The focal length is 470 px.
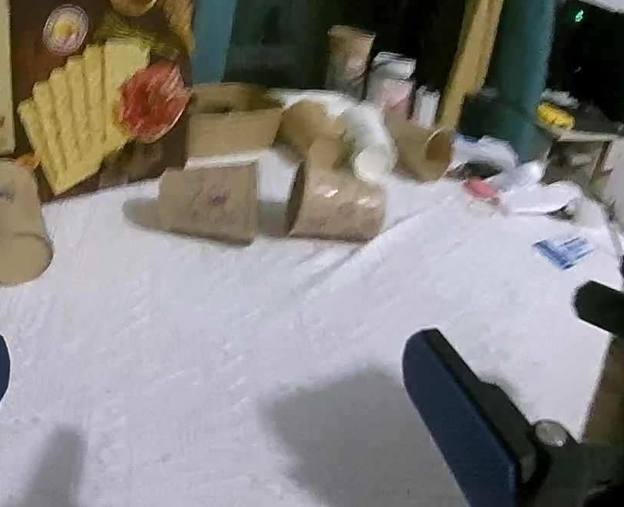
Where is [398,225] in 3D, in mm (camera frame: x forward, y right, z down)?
(517, 97, -29)

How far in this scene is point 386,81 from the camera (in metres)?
0.729

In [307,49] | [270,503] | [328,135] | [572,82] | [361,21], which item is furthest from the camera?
[572,82]

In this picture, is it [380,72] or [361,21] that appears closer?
[380,72]

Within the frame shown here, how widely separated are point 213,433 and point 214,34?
0.511m

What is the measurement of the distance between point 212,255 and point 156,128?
0.163 meters

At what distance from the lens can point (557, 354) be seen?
387 millimetres

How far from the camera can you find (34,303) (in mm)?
305

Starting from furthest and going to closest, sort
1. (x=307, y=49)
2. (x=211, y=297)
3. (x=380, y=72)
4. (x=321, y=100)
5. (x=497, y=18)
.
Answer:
(x=307, y=49)
(x=497, y=18)
(x=380, y=72)
(x=321, y=100)
(x=211, y=297)

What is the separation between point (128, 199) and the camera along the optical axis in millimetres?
453

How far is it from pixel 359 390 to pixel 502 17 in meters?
1.121

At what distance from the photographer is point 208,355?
0.313 meters

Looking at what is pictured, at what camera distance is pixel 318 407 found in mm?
299

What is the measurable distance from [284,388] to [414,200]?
1.115 feet

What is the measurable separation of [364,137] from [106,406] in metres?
0.446

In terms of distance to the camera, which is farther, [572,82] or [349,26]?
[572,82]

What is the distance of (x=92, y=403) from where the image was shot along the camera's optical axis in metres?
0.255

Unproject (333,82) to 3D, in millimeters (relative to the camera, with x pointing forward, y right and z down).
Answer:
(756, 44, -282)

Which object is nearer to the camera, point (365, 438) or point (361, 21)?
point (365, 438)

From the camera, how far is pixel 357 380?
1.069 ft

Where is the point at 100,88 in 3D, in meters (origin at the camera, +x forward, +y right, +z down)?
(0.391, -0.196, -0.155)

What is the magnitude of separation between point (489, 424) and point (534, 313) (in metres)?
0.399

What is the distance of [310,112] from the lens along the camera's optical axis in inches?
23.46
